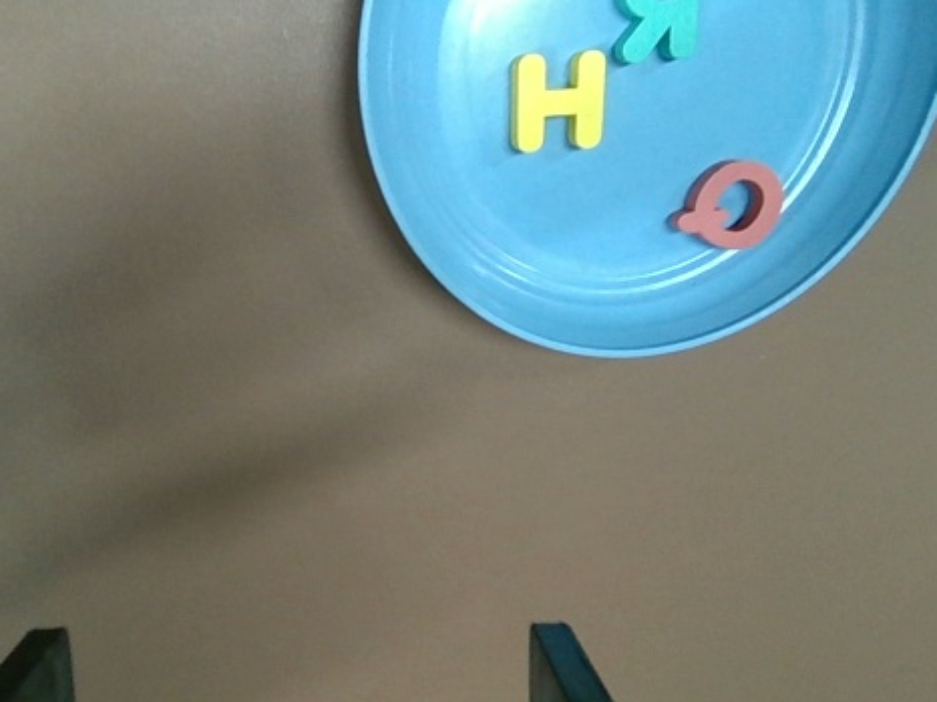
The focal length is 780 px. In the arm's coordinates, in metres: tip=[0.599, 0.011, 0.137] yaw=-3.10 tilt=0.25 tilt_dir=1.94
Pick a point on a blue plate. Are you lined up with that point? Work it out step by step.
Blue plate: pixel (813, 77)
Where the gripper would land: (291, 384)
Error right in the picture ≈ 0.185 m
Error up in the picture ≈ 0.109 m
Picture right, in the arm's axes = (cos(yaw), sin(yaw)) = (cos(-3.10), sin(-3.10)) = (-0.999, -0.042)
Picture up, in the arm's axes = (-sin(yaw), cos(yaw)) = (0.042, -0.999)
Move = error right × picture right + error up × picture up = 0.185 × (-0.999, -0.042) + 0.109 × (0.042, -0.999) = (-0.180, -0.117) m
Goal = tip + move = (0.599, 0.011) + (-0.180, -0.117) = (0.419, -0.106) m
Distance to move = √((-0.180)² + (-0.117)²) = 0.215 m
Lined up (within 0.02 m)? 0.215 ≥ 0.02, so no
